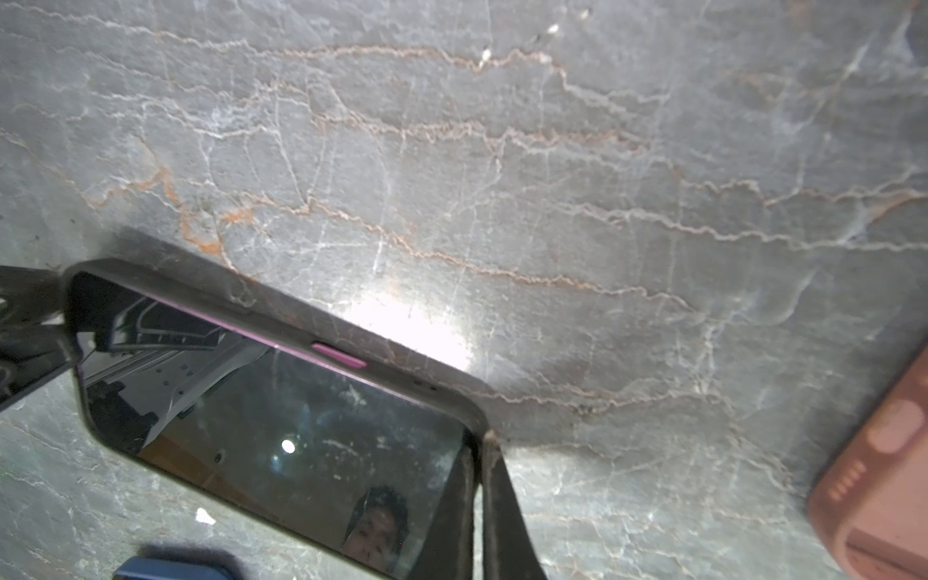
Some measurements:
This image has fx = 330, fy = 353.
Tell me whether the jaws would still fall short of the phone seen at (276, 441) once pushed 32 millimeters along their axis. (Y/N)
N
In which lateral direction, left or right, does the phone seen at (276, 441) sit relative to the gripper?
Left
